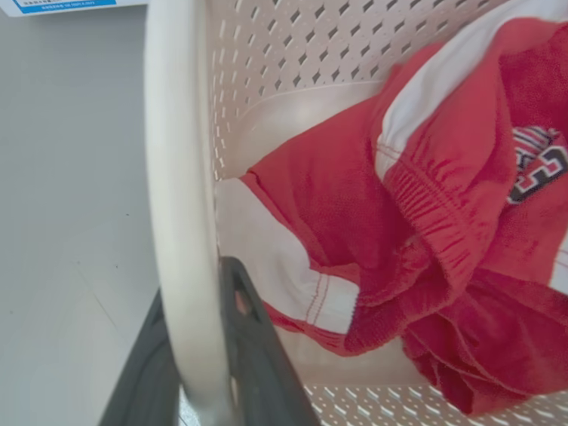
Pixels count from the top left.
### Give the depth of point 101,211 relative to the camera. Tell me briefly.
Its depth is about 26.4 centimetres.

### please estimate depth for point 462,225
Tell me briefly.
It's about 15.6 centimetres away.

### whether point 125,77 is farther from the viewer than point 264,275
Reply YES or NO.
YES

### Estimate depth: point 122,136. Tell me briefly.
Maybe 27.1 centimetres.

